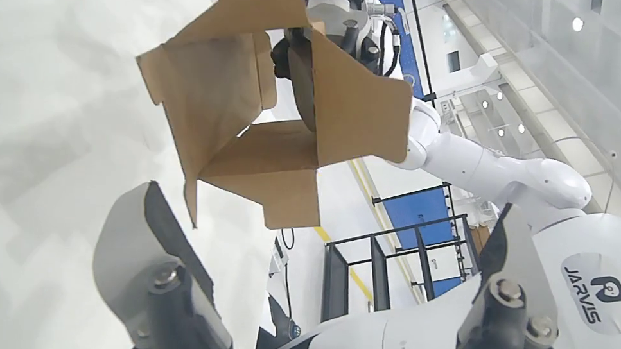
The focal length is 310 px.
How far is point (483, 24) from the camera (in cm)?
599.9
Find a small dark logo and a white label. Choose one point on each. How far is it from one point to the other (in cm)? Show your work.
Small dark logo: pixel (609, 290), depth ~ 33.5 cm
White label: pixel (589, 274), depth ~ 35.6 cm
Offset across the image ~ 1.7 cm
Depth offset = 35.6 - 33.5 = 2.1 cm
Total distance = sqrt(offset across the image**2 + depth offset**2) = sqrt(1.7**2 + 2.1**2) = 2.7 cm
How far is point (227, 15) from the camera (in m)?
0.135
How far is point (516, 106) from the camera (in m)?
5.540
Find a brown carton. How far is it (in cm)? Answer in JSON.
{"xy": [212, 76], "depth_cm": 18.0}
